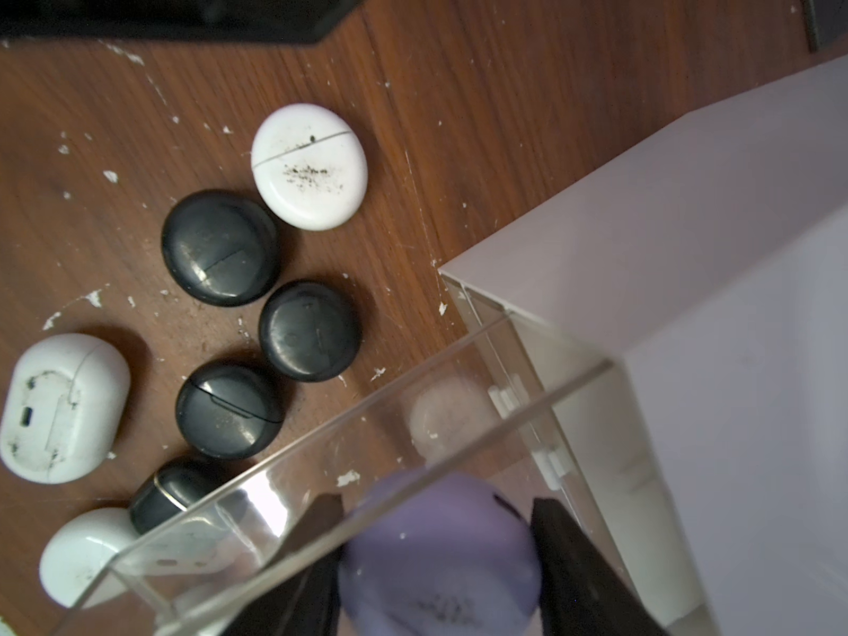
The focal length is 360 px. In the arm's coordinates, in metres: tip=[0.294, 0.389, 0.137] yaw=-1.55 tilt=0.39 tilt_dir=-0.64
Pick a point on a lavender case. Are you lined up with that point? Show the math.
Lavender case: at (443, 557)
Where the gripper would land: (427, 522)
Offset right in the image ≈ -0.001 m
Offset up in the image ≈ 0.005 m (as if seen from straight overhead; perspective puts the point's pixel below the landing spot)
Image right, in the arm's axes = (cos(yaw), sin(yaw)) = (cos(-1.55), sin(-1.55)) = (0.021, -1.000)
Image up, in the arm's axes = (-sin(yaw), cos(yaw)) = (1.000, 0.021)
Move = offset right × image right + offset up × image up = -0.001 × (0.021, -1.000) + 0.005 × (1.000, 0.021) = (0.005, 0.001) m
Target = tip + move = (0.294, 0.389) + (0.005, 0.001) = (0.299, 0.390) m
Length of the move = √(0.005² + 0.001²) = 0.005 m
Lined up (within 0.02 m)? 0.005 < 0.02, so yes
